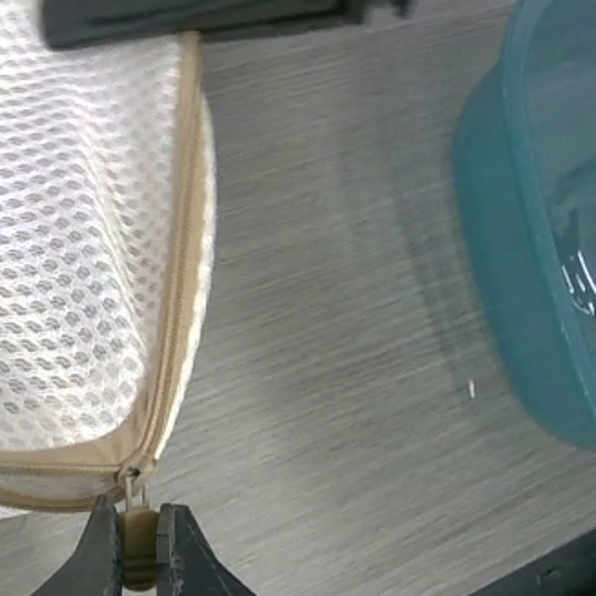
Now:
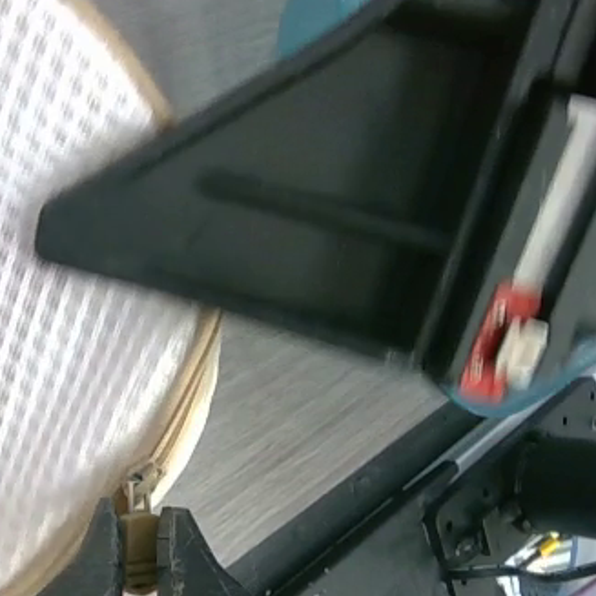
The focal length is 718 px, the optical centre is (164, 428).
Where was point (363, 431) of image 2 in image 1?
[550, 517]
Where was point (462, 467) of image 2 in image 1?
out of view
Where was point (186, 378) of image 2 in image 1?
moved
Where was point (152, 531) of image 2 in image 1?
on the gripper
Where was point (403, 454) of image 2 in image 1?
out of view
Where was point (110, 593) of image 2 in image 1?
on the gripper
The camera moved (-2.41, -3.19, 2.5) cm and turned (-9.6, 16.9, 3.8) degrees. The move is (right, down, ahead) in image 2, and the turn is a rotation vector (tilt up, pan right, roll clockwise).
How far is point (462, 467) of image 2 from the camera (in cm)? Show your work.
Same point in image 1: out of view, so can't triangulate
Estimated depth: about 44.6 cm
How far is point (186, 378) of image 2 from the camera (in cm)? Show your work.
Same point in image 1: it moved, so can't triangulate
Estimated depth: about 15.8 cm
